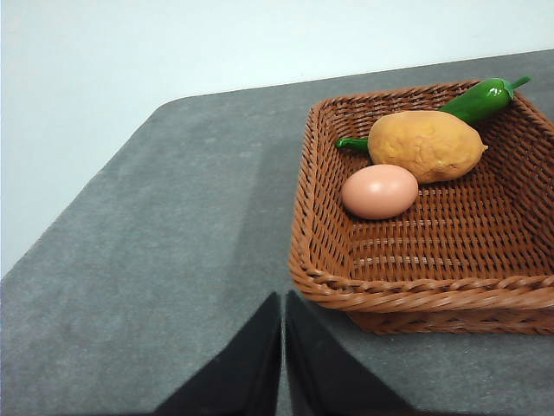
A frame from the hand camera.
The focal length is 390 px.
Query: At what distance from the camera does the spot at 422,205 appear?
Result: 32.8 cm from the camera.
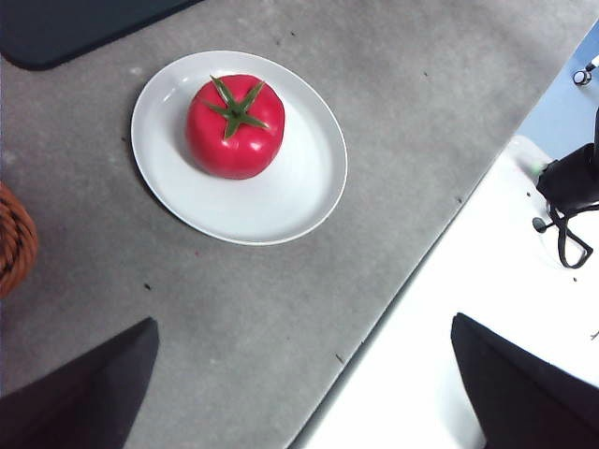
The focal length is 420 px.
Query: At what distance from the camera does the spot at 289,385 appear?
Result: 32.6 cm from the camera.
